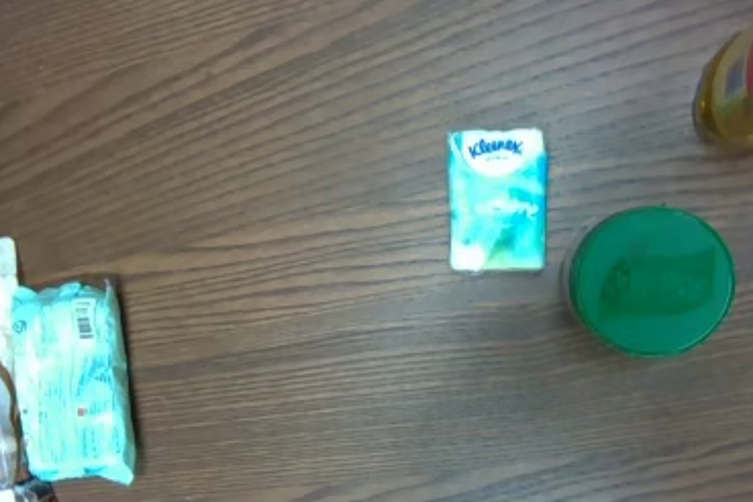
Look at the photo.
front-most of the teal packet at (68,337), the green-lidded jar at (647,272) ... The green-lidded jar
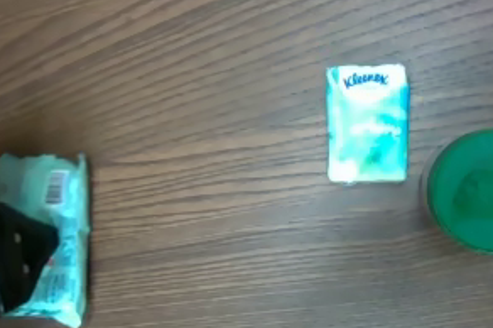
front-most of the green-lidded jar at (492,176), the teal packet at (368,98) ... The green-lidded jar
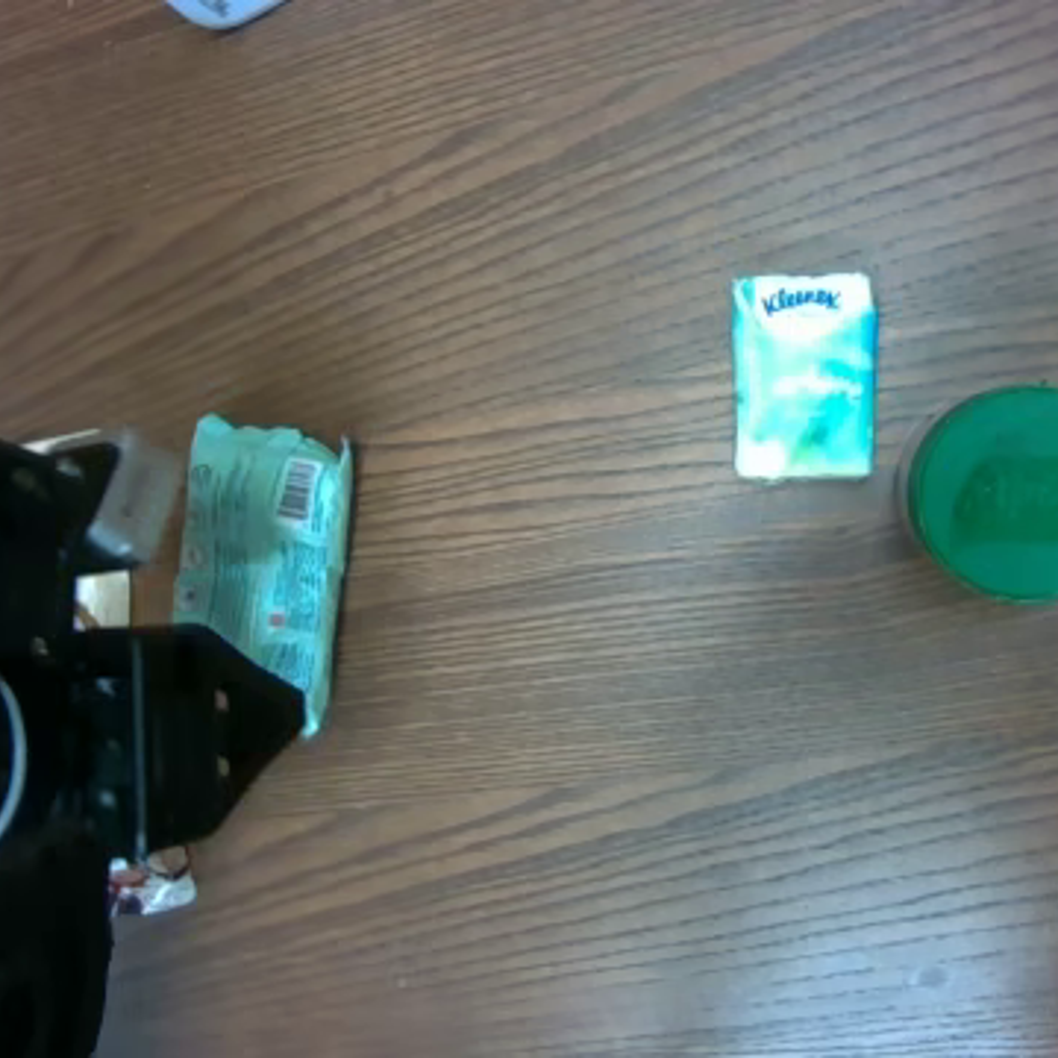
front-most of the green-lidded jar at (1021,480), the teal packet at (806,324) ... The green-lidded jar
